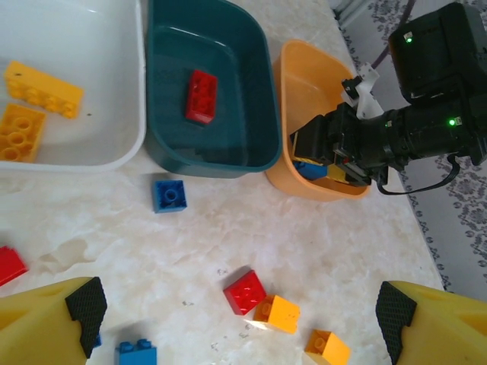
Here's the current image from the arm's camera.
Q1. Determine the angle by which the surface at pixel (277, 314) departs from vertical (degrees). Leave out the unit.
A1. 88

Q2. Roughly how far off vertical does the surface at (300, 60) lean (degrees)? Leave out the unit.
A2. 12

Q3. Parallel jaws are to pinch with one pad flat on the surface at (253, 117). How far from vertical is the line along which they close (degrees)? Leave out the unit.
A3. 84

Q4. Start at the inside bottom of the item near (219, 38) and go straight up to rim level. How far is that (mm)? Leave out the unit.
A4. 65

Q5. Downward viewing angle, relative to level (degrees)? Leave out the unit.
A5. 54

